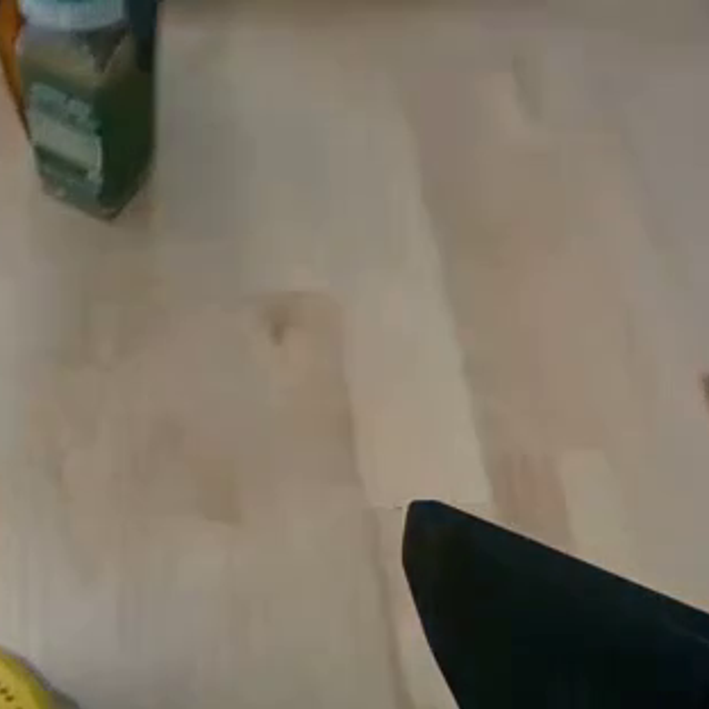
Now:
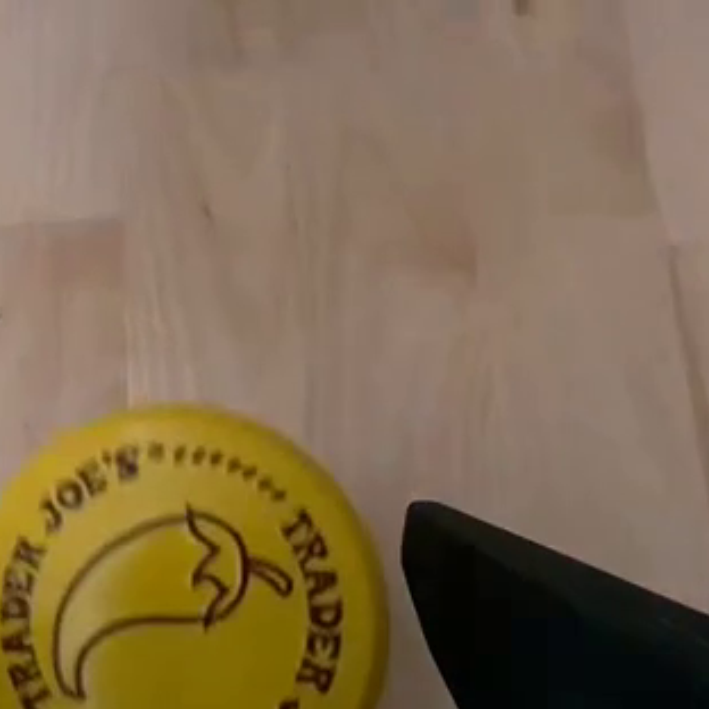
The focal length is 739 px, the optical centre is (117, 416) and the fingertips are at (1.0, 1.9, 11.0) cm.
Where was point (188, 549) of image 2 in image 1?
out of view
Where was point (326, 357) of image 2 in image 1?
[132, 582]
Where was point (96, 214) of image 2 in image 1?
out of view
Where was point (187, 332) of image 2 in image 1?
[37, 564]
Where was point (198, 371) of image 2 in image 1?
[40, 587]
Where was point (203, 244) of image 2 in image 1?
[53, 496]
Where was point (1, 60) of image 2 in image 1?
out of view
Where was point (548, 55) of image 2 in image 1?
[297, 375]
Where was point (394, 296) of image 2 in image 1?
[181, 539]
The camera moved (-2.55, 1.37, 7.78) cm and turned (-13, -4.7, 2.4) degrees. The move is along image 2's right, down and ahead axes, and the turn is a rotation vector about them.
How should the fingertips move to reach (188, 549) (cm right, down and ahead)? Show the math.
In image 1: out of view, so can't triangulate
Depth by eye ≈ 8.0 cm
Right of the camera = (x − centre x) × depth ÷ focal length = (188 − 117) × 8.0 ÷ 739 = 0.8 cm
Down from the camera = (y − centre y) × depth ÷ focal length = (549 − 416) × 8.0 ÷ 739 = 1.4 cm
From the fingertips = (right, down, depth) − fingertips = (0.8, 1.4, 8.0) − (1.0, 1.9, 11.0) = (-0.2, -0.5, -3.0) cm
If I closed now, would that point be between the fingertips? maybe
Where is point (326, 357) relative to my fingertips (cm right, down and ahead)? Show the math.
In image 1: (132, 582)
Lens distortion: small
Without the rotation = (132, 582) rotated by (13, 4.7, -2.4) degrees = (195, 410)
Disparity in x = 195 − 326 = -131 px
Pixels from centre = 195 − 117 = 78 px
Depth = (focal length × move right − pixels from centre × move ahead) ÷ disparity = (739 × (-2.55) − 78 × 7.78) ÷ (-131) = (-1884.45 − 606.84) ÷ (-131) = -2491.29 ÷ (-131) = 19.0 cm
Right of the camera = (x − centre x) × depth ÷ focal length = (326 − 117) × 19.0 ÷ 739 = 5.4 cm
Down from the camera = (y − centre y) × depth ÷ focal length = (357 − 416) × 19.0 ÷ 739 = -1.5 cm
From the fingertips = (right, down, depth) − fingertips = (5.4, -1.5, 19.0) − (1.0, 1.9, 11.0) = (4.4, -3.4, 8.0) cm
If I closed now, would that point be between the fingertips? no
